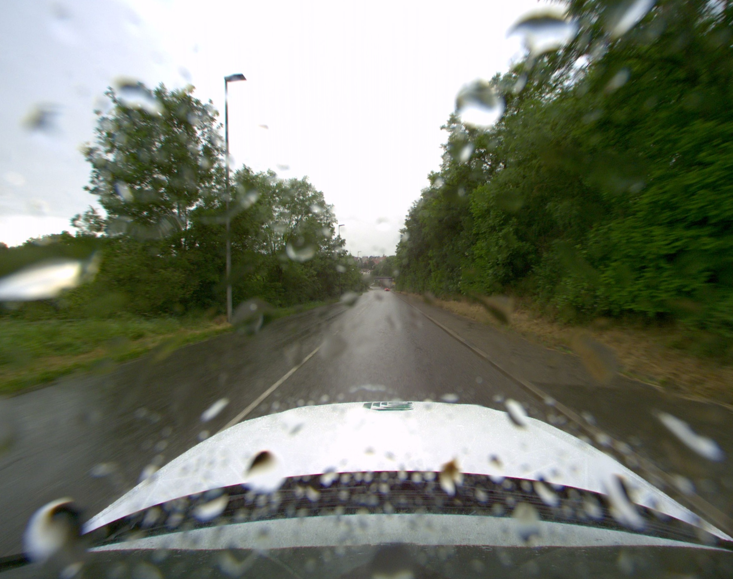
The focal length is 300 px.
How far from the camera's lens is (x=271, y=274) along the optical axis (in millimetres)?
24493

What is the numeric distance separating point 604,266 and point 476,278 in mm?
9201

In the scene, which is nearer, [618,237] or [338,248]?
[618,237]

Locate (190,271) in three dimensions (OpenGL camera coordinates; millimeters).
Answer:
(-7545, 768, -13597)

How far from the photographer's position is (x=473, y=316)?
15013mm

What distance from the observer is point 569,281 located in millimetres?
7925

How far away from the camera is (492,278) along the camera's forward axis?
1461 cm

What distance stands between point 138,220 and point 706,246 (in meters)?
16.8

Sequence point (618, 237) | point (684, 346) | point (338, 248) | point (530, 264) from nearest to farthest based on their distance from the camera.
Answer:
point (684, 346), point (618, 237), point (530, 264), point (338, 248)

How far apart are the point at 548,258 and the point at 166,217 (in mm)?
14477

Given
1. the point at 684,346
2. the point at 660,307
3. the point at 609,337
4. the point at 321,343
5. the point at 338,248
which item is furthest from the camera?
the point at 338,248

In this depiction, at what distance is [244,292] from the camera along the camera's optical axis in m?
18.4

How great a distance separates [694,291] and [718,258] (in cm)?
63

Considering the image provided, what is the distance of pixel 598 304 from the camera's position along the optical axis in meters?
7.03

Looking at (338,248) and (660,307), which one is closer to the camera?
(660,307)

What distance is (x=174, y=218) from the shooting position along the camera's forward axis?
550 inches

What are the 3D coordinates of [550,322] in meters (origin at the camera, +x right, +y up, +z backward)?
(5.72, -1.01, -9.08)

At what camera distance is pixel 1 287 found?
22712mm

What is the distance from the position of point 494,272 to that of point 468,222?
14.0ft

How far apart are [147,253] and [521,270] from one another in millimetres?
14571

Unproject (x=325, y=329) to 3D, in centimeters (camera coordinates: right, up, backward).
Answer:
(-153, -150, -1168)

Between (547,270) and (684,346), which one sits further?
(547,270)

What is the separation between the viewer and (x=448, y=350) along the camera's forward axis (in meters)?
7.36
